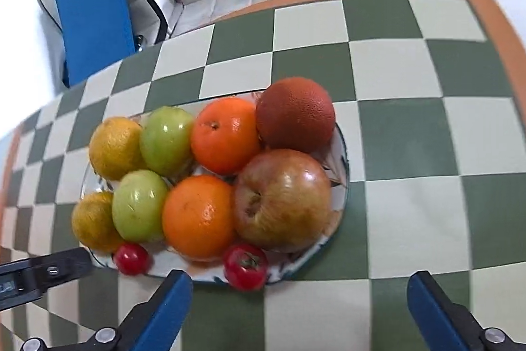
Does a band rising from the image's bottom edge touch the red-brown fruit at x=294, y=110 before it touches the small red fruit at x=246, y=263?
no
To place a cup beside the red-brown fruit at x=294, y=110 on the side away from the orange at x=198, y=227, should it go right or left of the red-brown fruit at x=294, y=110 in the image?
right
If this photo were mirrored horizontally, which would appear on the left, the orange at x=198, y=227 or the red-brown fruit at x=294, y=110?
the red-brown fruit
